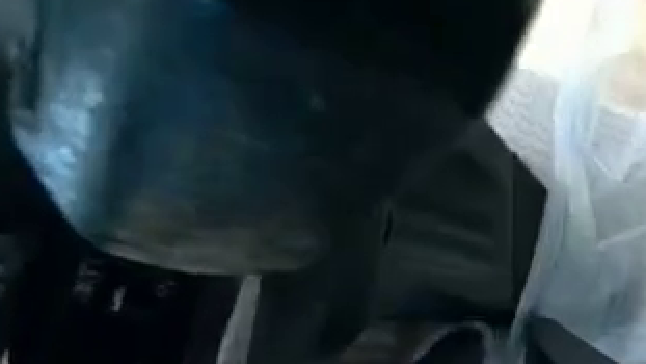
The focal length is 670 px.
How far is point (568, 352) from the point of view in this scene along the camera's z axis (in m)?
0.085

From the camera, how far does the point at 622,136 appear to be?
157mm

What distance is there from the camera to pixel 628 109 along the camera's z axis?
0.160 meters

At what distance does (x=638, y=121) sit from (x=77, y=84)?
133 mm

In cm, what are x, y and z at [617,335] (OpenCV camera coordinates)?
(6.5, 3.4, 13.9)

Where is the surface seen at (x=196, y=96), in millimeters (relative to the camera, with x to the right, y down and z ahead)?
(-11, -8, 64)

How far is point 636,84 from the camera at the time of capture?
163 millimetres

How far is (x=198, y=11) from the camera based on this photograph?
0.193 ft

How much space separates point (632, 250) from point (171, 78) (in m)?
0.118

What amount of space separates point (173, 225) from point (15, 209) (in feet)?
0.092

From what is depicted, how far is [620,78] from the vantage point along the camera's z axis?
16.7 cm

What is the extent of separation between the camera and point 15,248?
3.67 inches

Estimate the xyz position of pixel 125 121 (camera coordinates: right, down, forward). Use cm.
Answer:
(-1.8, -0.6, 6.8)

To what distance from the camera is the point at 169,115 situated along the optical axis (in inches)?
2.60

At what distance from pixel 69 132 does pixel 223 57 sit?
0.022 meters

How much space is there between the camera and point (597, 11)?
0.595 ft
